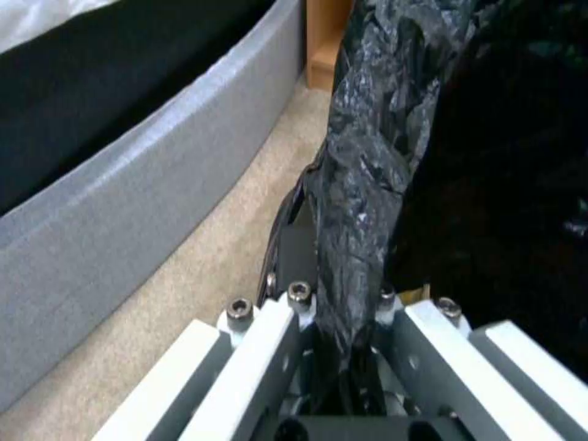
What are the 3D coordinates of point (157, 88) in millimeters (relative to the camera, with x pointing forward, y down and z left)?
(490, -162, 226)

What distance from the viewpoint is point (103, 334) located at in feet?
1.577

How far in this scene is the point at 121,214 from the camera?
1.482 ft

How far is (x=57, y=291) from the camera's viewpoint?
16.29 inches

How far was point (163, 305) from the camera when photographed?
0.508 m

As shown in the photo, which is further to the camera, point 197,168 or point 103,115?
point 197,168

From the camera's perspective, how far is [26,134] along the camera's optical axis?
35.9cm

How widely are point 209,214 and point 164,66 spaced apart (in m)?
0.224

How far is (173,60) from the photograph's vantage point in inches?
19.80

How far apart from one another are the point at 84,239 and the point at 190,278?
17.1cm

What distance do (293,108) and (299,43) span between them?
0.453ft

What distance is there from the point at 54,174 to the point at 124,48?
0.163 meters

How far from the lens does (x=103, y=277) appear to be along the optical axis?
463mm

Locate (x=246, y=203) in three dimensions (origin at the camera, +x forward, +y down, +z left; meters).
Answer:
(0.630, -0.024, 0.099)

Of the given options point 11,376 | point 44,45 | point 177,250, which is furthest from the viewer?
point 177,250

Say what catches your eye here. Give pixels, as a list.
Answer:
- crinkly black bag (367, 152)

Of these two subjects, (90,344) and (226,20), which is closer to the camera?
(90,344)

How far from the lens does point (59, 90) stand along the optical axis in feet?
1.222
